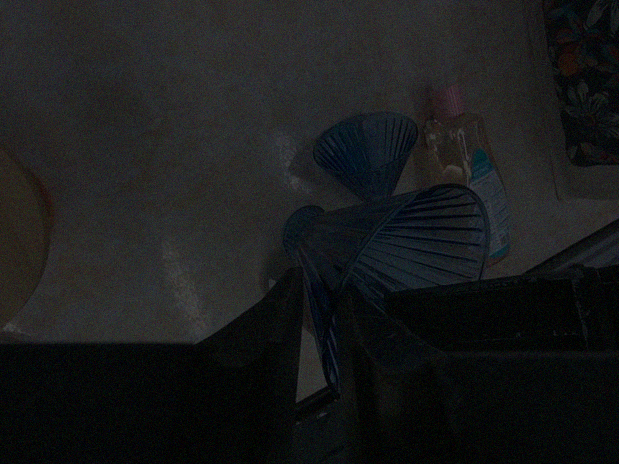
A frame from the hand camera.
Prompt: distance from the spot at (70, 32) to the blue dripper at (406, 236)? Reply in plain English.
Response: As the crow flies, the spot at (70, 32) to the blue dripper at (406, 236) is 28.9 centimeters.

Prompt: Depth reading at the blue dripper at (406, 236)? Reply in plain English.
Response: The camera is separated from the blue dripper at (406, 236) by 18.5 centimeters.

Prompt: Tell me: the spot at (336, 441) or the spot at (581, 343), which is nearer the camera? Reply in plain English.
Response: In the comparison between the spot at (336, 441) and the spot at (581, 343), the closer to the camera is the spot at (581, 343).

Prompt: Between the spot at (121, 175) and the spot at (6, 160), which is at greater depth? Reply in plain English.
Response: When the spot at (121, 175) and the spot at (6, 160) are compared by camera distance, the farther is the spot at (121, 175).

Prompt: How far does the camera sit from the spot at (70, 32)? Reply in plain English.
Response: Along the camera's viewing axis, the spot at (70, 32) is 27.9 centimeters out.

